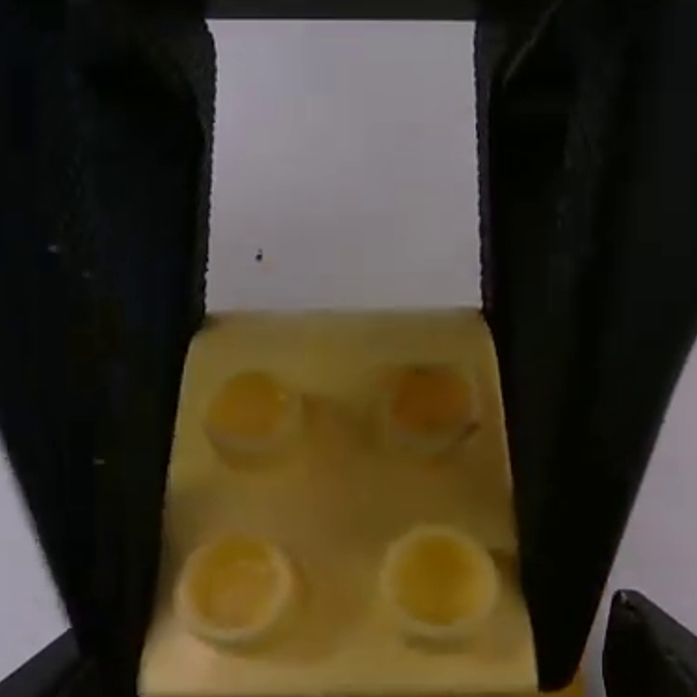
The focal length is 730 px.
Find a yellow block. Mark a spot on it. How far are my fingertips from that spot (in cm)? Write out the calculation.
Where the fingertips would meet: pixel (371, 636), depth ≈ 9.5 cm
Yellow block: pixel (341, 454), depth ≈ 7.6 cm
Forward = object depth - fingertip depth = 7.6 - 9.5 = -1.9 cm
Right of the fingertips ≈ -0.3 cm
Down from the fingertips ≈ -2.6 cm
Straight-line distance = sqrt(forward^2 + right^2 + down^2) = sqrt((-1.9)^2 + (-0.3)^2 + (-2.6)^2) = 3.2 cm
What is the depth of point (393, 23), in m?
0.201
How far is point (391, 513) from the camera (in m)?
0.073
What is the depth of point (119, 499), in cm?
5.6
